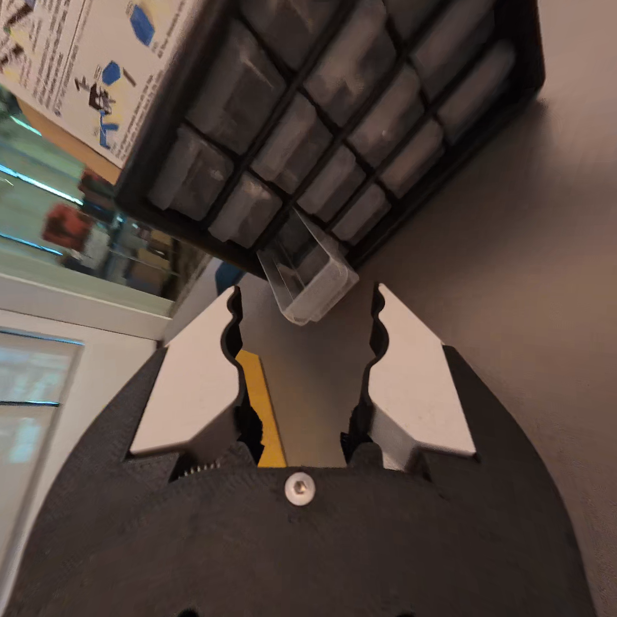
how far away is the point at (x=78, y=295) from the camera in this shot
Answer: 2.638 m
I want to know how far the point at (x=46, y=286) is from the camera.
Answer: 2.488 m
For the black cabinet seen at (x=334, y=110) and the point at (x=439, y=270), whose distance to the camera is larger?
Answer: The point at (x=439, y=270)
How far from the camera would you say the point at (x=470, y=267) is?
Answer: 0.205 m
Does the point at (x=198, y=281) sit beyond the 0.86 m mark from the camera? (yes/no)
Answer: No
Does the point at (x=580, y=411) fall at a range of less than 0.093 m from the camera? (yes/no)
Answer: No
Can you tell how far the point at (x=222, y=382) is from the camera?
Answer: 0.077 m
